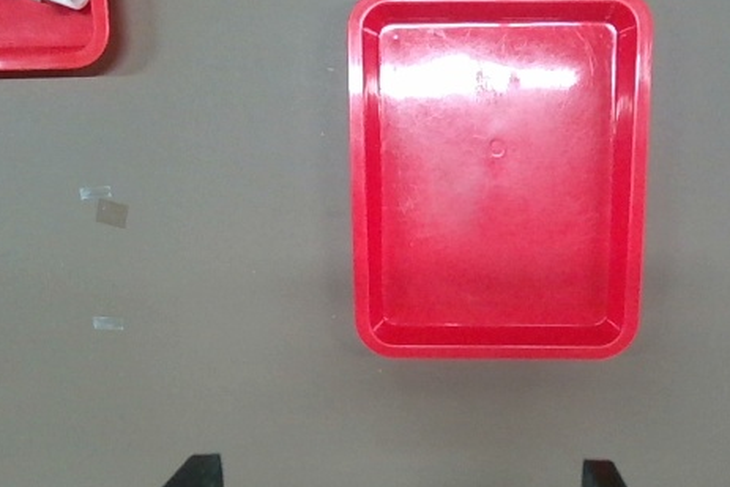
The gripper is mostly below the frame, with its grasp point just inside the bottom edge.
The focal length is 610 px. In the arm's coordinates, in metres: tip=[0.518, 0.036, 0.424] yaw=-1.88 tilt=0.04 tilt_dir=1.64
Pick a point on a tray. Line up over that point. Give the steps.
Tray: at (499, 98)
Where the gripper would land: (450, 253)
Error right in the picture: about 0.046 m
Error up in the picture: about 0.144 m
Picture right, in the arm's axes = (cos(yaw), sin(yaw)) = (cos(-1.88), sin(-1.88)) = (-0.304, -0.953)
Picture up, in the arm's axes = (-sin(yaw), cos(yaw)) = (0.953, -0.304)
Move = error right * picture right + error up * picture up = 0.046 * (-0.304, -0.953) + 0.144 * (0.953, -0.304) = (0.123, -0.088) m
Goal = tip + move = (0.518, 0.036) + (0.123, -0.088) = (0.641, -0.052) m
Distance to move = sqrt(0.123^2 + (-0.088)^2) = 0.151 m
Lined up before moving (within 0.02 m)? 0.151 >= 0.02, so no
